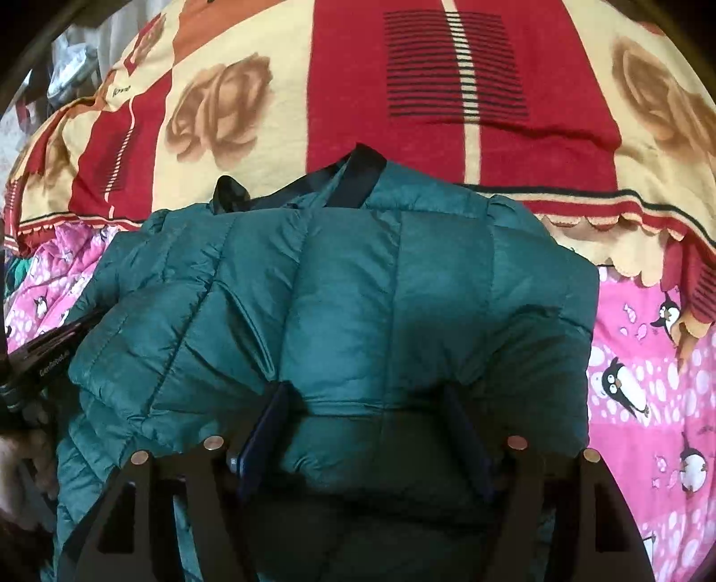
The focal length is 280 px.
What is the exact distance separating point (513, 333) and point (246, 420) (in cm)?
12.4

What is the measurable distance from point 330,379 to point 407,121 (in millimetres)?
201

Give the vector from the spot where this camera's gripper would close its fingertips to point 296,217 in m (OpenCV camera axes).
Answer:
(-0.038, -0.094, 0.021)

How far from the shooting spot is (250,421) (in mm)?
83

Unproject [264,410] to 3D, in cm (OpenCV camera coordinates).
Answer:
(-3.4, 3.4, 9.1)

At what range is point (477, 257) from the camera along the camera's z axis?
0.13 m

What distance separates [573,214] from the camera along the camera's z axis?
162 mm

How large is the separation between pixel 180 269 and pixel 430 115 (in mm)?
215

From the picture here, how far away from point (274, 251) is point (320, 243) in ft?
0.09

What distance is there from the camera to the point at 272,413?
9.6 cm

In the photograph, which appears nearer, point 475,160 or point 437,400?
point 437,400

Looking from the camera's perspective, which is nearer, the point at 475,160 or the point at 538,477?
the point at 538,477

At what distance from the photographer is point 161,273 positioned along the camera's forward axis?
0.15 metres

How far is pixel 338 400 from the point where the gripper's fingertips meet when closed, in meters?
0.02

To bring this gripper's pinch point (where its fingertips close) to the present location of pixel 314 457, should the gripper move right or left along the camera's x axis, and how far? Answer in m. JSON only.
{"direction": "left", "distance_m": 0.019}

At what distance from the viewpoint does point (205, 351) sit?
0.12 meters

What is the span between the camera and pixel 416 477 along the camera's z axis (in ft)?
0.28

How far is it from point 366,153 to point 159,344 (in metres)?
0.19

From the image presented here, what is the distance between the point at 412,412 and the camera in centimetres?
11.3

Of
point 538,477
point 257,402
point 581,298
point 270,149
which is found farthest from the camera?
point 270,149

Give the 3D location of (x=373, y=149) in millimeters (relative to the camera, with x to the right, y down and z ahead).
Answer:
(11, -130, 189)

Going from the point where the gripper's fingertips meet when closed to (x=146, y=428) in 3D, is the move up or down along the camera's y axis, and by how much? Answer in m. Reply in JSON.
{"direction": "down", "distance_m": 0.021}

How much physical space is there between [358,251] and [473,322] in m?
0.07

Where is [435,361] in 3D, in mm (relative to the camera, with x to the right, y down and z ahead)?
(33, 20, 117)

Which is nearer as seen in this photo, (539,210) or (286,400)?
(286,400)

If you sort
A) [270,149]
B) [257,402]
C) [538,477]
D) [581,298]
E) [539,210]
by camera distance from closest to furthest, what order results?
[538,477], [257,402], [581,298], [539,210], [270,149]

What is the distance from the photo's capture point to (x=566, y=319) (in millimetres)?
122
